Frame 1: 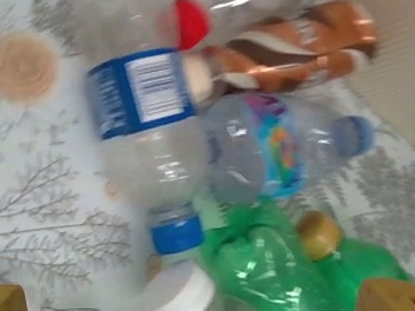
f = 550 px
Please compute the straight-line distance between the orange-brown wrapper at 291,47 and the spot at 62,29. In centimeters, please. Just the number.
15.0
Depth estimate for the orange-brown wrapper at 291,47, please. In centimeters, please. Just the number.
36.4
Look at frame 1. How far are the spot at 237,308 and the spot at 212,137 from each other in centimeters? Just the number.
9.9
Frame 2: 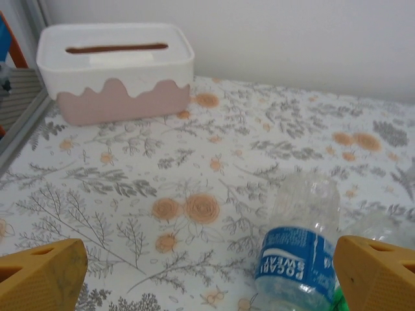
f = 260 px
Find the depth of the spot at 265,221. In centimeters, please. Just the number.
28.8
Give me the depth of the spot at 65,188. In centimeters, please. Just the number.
28.7
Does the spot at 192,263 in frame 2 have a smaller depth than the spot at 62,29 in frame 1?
yes
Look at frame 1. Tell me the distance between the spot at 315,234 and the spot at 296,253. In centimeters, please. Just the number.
4.3
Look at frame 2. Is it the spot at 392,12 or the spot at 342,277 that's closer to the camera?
spot at 342,277
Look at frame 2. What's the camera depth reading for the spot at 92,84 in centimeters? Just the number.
30.9
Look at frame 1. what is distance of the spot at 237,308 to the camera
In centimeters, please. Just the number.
31.4
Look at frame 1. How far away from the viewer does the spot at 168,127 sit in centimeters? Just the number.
29.3
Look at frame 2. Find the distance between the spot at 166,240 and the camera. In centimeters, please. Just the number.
26.0
